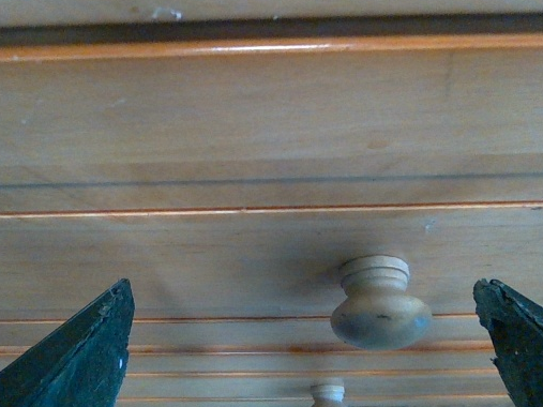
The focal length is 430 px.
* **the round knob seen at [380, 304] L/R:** right
